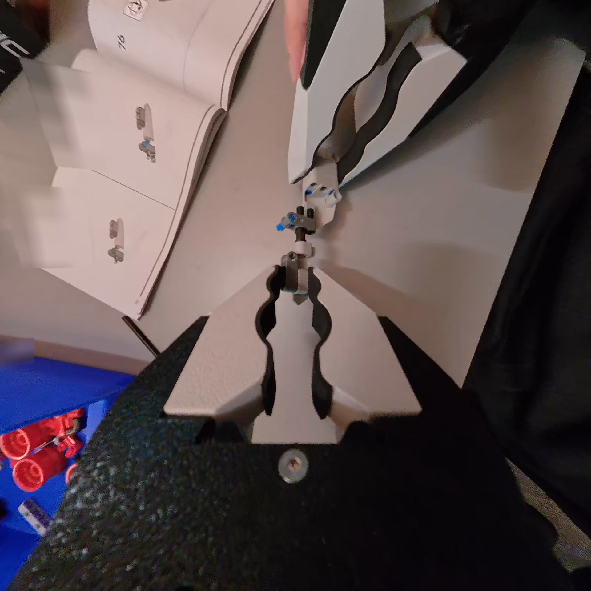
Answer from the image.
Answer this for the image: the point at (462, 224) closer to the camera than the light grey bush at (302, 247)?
no

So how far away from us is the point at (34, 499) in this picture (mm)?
252

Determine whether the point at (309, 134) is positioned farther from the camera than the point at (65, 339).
no

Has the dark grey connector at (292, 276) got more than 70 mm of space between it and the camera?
yes

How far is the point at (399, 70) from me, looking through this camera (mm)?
127

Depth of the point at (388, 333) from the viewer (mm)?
88

